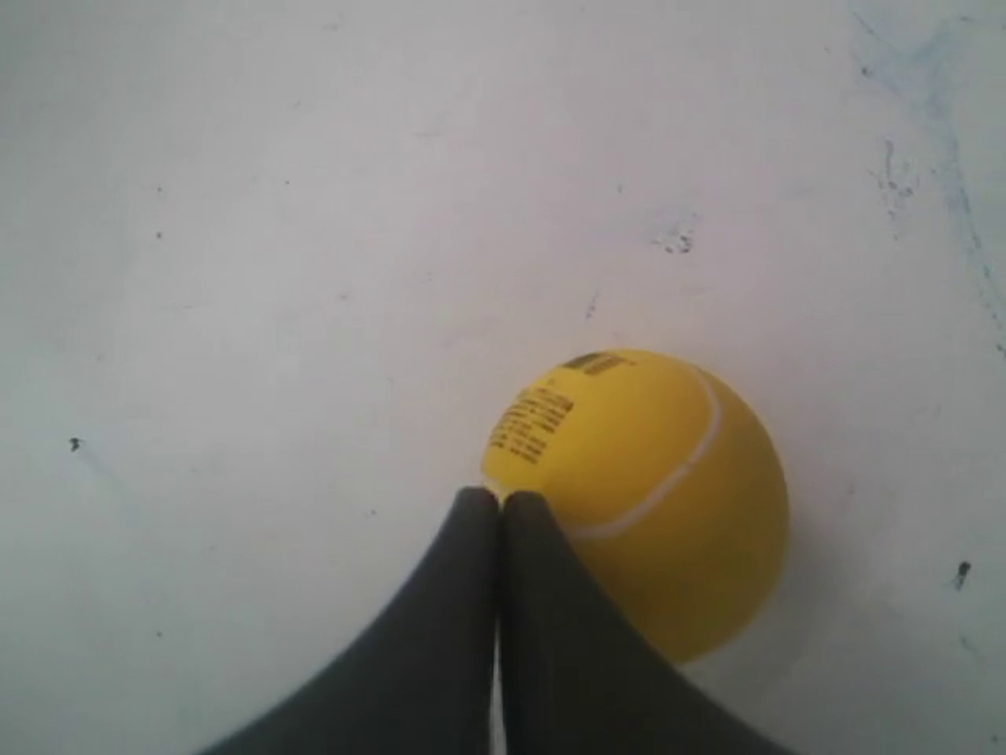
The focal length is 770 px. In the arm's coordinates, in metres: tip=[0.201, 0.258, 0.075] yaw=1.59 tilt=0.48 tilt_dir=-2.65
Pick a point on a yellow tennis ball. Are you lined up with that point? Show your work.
Yellow tennis ball: at (654, 467)
Going straight down, the gripper lands at: (557, 498)
Gap right in the image ≈ 0.023 m
Gap up in the image ≈ 0.014 m
Image right, in the arm's axes = (cos(yaw), sin(yaw)) = (cos(1.59), sin(1.59)) = (-0.019, 1.000)
Image up, in the arm's axes = (-sin(yaw), cos(yaw)) = (-1.000, -0.019)
Move = gap right × image right + gap up × image up = 0.023 × (-0.019, 1.000) + 0.014 × (-1.000, -0.019) = (-0.014, 0.023) m
New position = tip + move = (0.201, 0.258) + (-0.014, 0.023) = (0.187, 0.281) m
Distance to move = √((-0.014)² + 0.023²) = 0.027 m
Lined up (within 0.02 m)? 0.027 ≥ 0.02, so no
